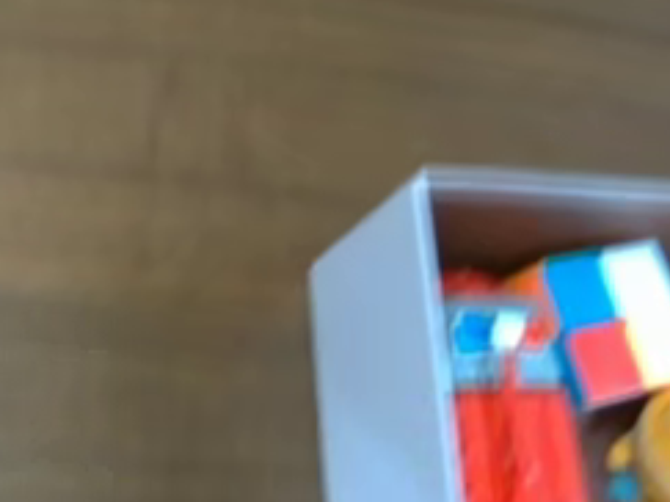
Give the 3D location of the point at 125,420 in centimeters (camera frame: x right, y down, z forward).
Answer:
(-7.3, 6.0, 30.7)

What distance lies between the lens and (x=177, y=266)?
0.333 meters

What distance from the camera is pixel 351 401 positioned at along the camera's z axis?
1.013ft

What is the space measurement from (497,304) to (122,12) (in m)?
0.190

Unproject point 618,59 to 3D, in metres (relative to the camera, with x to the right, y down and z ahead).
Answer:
(0.126, -0.087, 0.447)

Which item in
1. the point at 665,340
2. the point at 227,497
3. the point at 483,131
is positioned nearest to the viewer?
the point at 227,497

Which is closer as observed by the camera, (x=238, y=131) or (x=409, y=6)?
(x=238, y=131)

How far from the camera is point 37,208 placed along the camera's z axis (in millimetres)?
320

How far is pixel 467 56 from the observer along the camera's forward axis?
1.366ft

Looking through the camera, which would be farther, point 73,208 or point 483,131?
point 483,131

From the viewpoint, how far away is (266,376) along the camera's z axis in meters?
0.332

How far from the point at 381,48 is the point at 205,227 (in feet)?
0.393

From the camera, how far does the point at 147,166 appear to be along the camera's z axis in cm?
34.2

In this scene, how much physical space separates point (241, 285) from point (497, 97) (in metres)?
0.150

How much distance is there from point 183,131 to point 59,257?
0.074 meters

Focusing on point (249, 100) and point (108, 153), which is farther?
point (249, 100)

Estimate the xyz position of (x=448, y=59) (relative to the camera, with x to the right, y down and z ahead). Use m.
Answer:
(0.047, -0.083, 0.412)

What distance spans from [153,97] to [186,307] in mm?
87

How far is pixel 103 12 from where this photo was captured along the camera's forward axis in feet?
1.176

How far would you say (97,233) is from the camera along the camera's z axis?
32.6cm

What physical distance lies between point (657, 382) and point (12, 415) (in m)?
0.219

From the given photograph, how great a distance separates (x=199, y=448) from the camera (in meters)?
0.314

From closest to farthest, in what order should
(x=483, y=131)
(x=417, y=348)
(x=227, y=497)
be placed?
1. (x=417, y=348)
2. (x=227, y=497)
3. (x=483, y=131)
